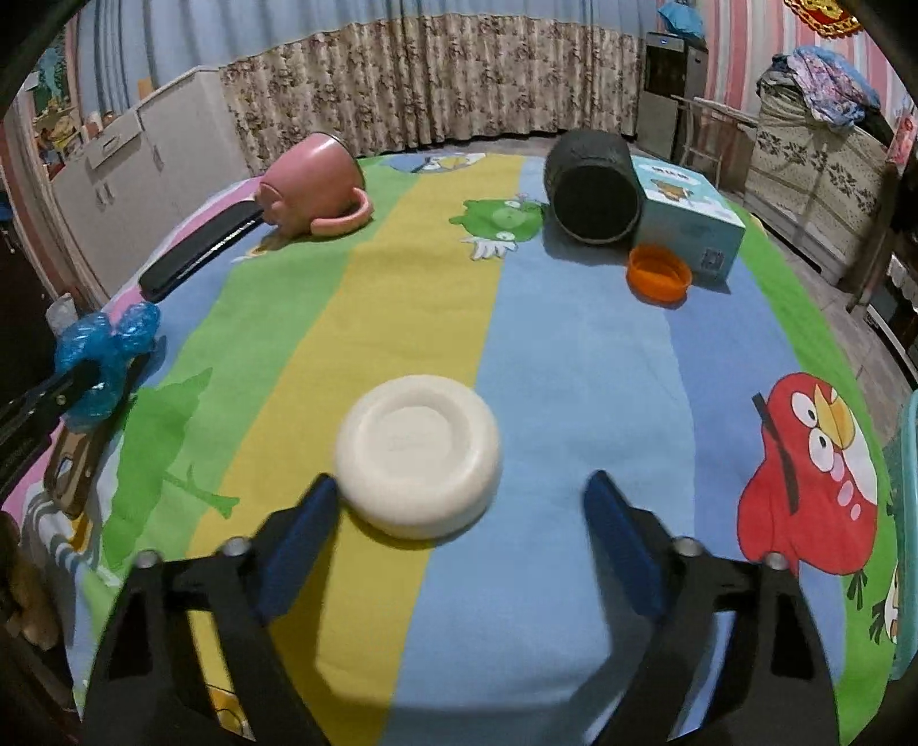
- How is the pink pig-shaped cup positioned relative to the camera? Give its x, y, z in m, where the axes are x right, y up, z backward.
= (-0.109, 0.142, -0.218)
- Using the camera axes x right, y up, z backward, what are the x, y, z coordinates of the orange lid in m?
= (0.119, 0.060, -0.180)
